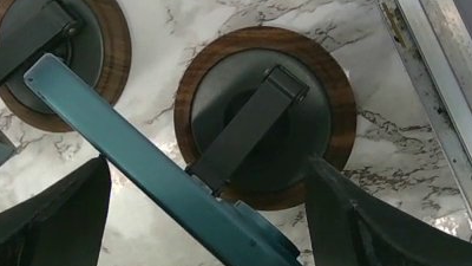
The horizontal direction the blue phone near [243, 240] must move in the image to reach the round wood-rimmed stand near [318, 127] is right.
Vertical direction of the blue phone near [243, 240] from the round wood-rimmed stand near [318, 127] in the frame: down
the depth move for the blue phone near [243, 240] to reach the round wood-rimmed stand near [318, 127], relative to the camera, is farther
